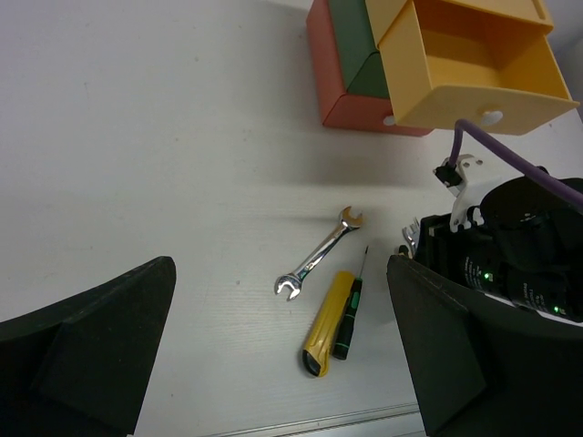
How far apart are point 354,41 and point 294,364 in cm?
37.0

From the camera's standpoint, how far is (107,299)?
9.8cm

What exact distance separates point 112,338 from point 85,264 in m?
0.290

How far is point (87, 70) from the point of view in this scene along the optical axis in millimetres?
413

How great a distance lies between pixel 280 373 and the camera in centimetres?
37.2

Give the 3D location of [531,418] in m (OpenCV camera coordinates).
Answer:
(0.044, 0.036, 0.065)

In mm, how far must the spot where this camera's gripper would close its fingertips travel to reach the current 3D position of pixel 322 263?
286

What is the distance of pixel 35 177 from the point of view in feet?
1.172

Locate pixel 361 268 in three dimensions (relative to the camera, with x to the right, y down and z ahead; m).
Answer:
(0.084, 0.056, 0.445)

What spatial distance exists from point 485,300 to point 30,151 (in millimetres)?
431

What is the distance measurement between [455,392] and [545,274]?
0.234 metres

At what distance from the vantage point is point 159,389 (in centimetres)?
33.2

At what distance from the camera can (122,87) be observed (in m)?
0.421

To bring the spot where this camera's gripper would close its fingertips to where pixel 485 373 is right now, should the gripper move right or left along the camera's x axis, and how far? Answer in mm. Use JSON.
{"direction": "right", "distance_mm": 46}

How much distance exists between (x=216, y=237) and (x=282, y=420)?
0.203 m

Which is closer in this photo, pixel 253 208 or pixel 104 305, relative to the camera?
pixel 104 305

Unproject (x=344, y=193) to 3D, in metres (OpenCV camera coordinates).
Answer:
(0.068, -0.040, 0.475)

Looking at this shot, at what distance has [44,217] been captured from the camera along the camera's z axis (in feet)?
1.140

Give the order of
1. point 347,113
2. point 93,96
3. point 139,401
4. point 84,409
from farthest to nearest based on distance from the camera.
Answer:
point 347,113, point 93,96, point 139,401, point 84,409

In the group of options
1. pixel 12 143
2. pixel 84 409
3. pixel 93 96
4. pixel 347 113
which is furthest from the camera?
pixel 347 113

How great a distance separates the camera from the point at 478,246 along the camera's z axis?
33.4cm

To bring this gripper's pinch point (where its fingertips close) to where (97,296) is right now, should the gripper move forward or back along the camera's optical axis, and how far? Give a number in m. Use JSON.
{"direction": "back", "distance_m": 0.050}

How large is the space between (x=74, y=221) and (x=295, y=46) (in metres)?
0.391

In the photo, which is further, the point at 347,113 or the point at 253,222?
the point at 347,113

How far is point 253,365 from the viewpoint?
36.6cm

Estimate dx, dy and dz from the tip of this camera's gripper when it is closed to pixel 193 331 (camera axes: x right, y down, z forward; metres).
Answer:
(-0.095, 0.093, 0.209)

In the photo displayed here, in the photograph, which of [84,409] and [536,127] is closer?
[84,409]
